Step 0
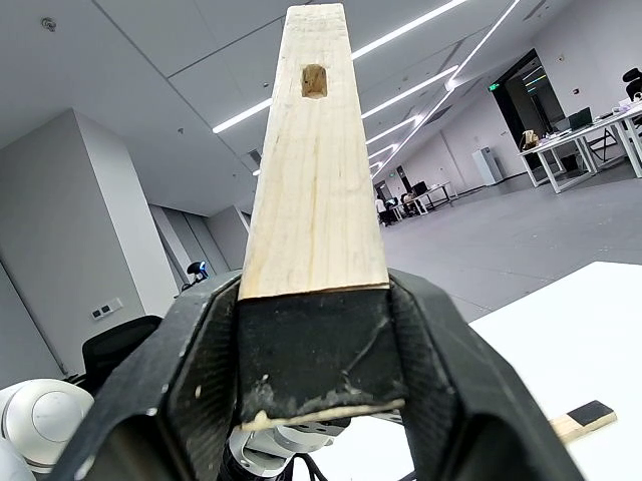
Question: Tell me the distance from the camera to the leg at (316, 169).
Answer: approximately 4.0 inches

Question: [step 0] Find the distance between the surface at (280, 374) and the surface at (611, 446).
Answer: approximately 15.9 inches

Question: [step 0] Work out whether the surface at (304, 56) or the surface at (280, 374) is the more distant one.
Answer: the surface at (304, 56)

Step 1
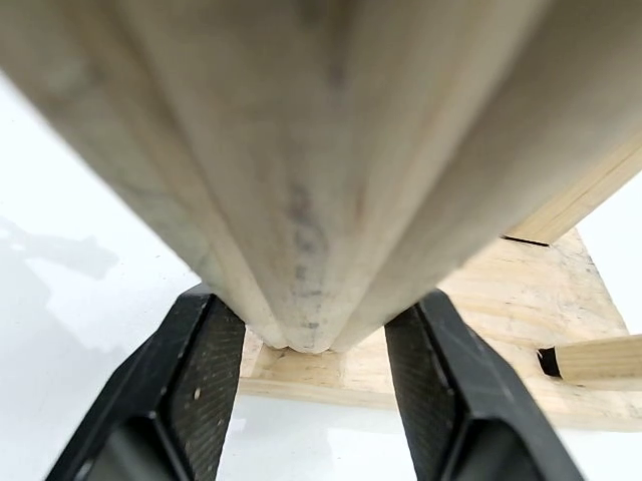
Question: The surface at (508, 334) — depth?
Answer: approximately 5.9 inches

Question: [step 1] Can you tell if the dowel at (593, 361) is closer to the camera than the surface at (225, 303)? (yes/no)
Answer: no

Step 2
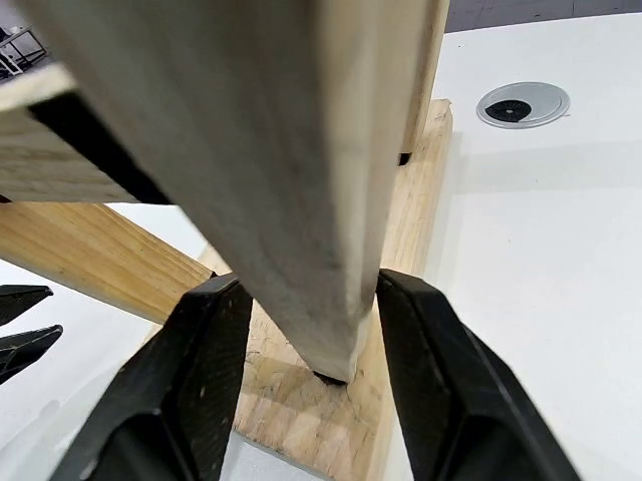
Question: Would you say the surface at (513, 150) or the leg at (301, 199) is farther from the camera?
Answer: the surface at (513, 150)

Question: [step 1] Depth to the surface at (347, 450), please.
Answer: approximately 5.1 inches

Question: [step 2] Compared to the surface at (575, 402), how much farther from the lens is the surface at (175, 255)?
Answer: approximately 1.3 inches

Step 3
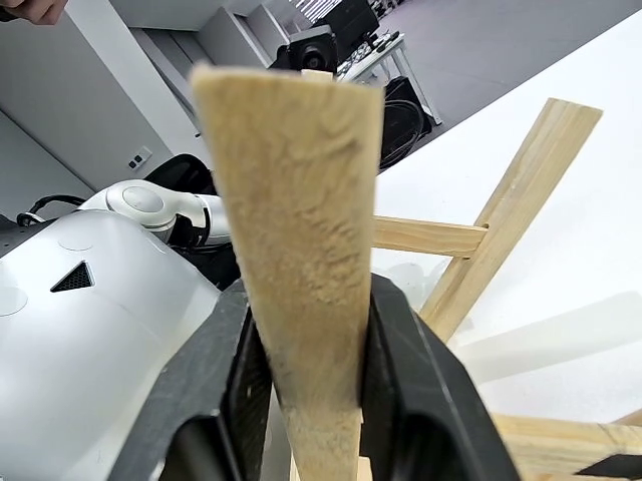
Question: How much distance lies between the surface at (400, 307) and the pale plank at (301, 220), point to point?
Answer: approximately 1.2 inches

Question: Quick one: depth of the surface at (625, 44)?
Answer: approximately 16.5 inches

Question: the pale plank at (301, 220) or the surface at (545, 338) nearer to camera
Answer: the pale plank at (301, 220)

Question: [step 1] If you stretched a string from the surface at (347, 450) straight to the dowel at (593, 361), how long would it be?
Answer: approximately 4.3 inches

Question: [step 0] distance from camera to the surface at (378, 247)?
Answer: approximately 3.2 inches

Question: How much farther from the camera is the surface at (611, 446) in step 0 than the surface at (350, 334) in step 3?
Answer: 8.9 inches

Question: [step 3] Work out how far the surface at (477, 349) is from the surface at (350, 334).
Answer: approximately 10.6 inches

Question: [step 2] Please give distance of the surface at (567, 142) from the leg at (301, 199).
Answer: approximately 9.4 inches

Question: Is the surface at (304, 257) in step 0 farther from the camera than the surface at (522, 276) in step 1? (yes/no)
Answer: no

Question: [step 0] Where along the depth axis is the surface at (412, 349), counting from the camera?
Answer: approximately 2.5 inches

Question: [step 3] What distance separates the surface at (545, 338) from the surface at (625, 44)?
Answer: approximately 18.8 inches

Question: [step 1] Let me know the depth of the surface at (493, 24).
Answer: approximately 1.0 inches

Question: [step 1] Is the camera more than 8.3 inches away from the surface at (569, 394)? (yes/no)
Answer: no

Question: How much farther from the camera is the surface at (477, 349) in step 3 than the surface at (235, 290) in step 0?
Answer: 8.1 inches

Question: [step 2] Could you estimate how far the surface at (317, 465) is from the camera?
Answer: approximately 4.7 inches

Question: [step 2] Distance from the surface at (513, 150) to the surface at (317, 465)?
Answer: approximately 8.9 inches

